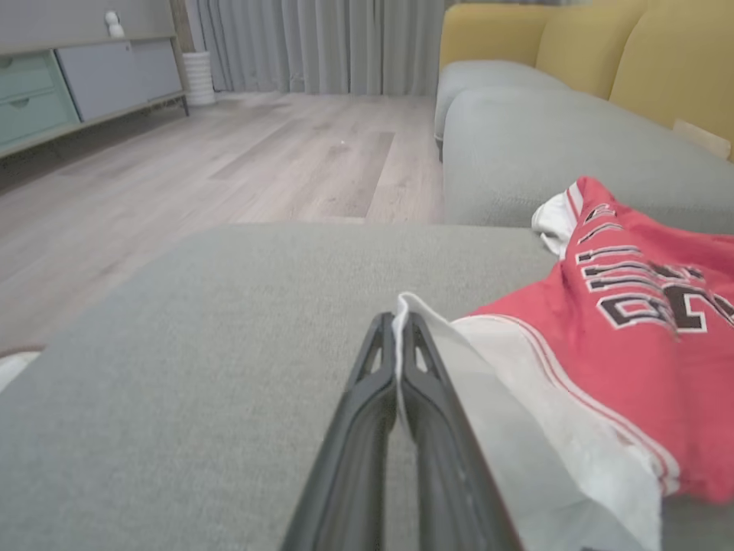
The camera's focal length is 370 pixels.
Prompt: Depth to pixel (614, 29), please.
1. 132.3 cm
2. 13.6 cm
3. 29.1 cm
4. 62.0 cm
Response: 1

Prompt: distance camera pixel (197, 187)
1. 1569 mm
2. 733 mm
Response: 1

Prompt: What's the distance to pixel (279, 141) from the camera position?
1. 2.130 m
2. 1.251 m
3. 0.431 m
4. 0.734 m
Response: 1

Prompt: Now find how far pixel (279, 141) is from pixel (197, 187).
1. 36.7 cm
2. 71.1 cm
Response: 2

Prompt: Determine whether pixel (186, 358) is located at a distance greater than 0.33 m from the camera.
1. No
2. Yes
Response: 1

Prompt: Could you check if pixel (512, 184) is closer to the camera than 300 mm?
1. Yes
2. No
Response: 2

